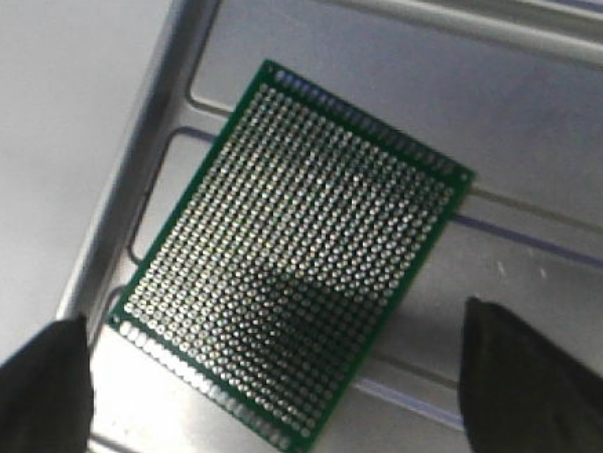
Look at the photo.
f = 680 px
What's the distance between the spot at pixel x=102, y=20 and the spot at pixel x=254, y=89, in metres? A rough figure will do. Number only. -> 0.05
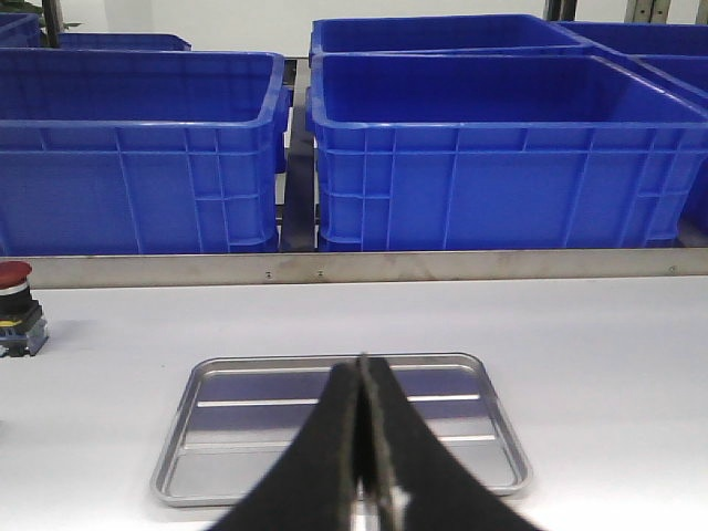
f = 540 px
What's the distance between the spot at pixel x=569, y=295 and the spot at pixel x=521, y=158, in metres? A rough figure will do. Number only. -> 0.16
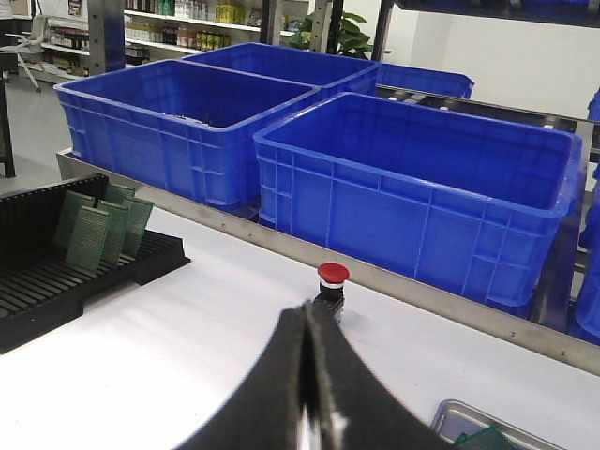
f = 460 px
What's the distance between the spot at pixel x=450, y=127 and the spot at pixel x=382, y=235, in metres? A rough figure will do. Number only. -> 0.31
